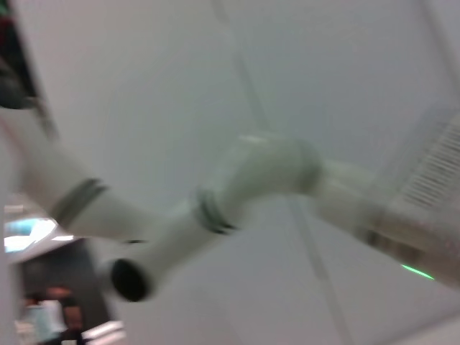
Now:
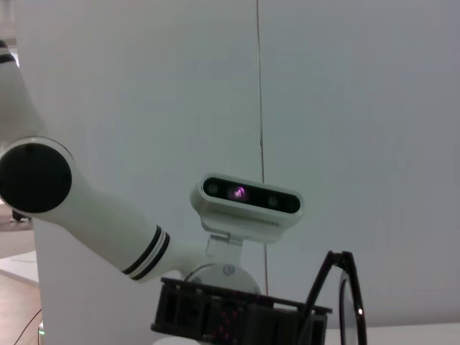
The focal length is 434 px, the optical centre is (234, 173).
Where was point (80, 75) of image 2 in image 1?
[148, 193]
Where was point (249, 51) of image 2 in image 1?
[272, 126]
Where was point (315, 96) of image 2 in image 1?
[339, 142]
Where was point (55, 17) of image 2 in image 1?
[116, 157]
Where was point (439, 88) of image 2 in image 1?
[439, 98]
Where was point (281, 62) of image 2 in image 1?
[301, 125]
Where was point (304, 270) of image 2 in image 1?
[391, 294]
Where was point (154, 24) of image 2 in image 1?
[192, 134]
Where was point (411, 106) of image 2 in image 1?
[423, 121]
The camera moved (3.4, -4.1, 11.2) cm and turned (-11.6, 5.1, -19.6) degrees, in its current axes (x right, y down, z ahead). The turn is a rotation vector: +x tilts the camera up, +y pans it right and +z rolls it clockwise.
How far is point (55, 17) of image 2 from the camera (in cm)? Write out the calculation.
In image 1: (116, 157)
Lens distortion: small
Corrected for the turn = (116, 157) rotated by (11.6, -5.1, 19.6) degrees = (97, 18)
Disparity in x = 97 - 55 = 42 px
Pixels from centre = 97 - 234 = -137 px
Depth = (focal length · move right - pixels from centre · move ahead) / disparity = (434 · 3.4 - (-137) · 11.2) / 42 = (1475.6 - (-1534.4)) / 42 = 3010 / 42 = 71.7 cm
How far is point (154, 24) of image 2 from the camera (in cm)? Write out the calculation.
In image 1: (192, 134)
Lens distortion: small
Corrected for the turn = (192, 134) rotated by (11.6, -5.1, 19.6) degrees = (182, 24)
Disparity in x = 182 - 154 = 28 px
Pixels from centre = 182 - 234 = -52 px
Depth = (focal length · move right - pixels from centre · move ahead) / disparity = (434 · 3.4 - (-52) · 11.2) / 28 = (1475.6 - (-582.4)) / 28 = 2058 / 28 = 73.5 cm
